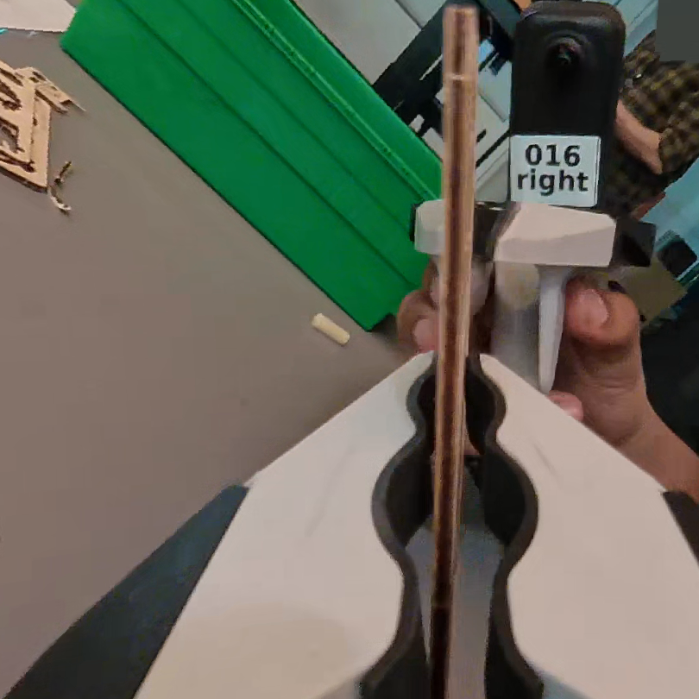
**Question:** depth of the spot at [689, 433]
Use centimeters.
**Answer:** 195.7

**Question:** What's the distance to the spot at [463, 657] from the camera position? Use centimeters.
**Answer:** 30.9

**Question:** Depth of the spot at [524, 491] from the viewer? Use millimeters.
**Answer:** 92

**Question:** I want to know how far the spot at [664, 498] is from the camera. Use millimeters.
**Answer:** 86

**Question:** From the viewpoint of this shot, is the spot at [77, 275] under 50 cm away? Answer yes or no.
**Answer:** yes

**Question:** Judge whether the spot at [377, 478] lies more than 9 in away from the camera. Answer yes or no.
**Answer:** no

